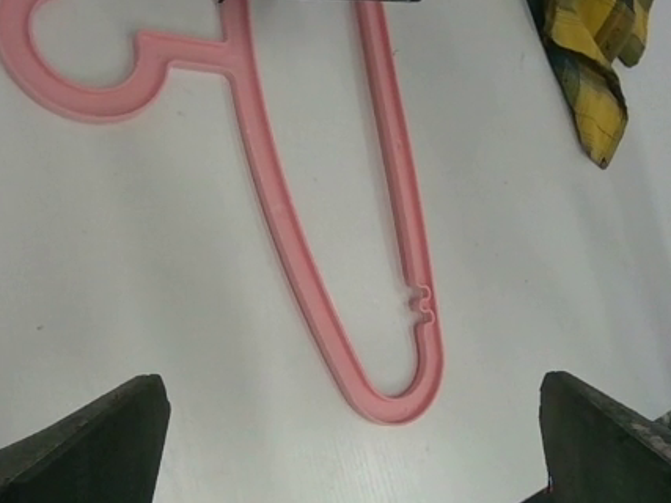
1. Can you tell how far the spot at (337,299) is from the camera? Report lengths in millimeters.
380
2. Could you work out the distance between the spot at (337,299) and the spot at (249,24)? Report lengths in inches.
6.3
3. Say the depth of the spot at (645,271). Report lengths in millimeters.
575
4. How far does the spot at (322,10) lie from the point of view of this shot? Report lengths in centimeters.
42.1
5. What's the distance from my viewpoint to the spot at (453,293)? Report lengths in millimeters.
434
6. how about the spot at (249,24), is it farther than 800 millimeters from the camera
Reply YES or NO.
NO.
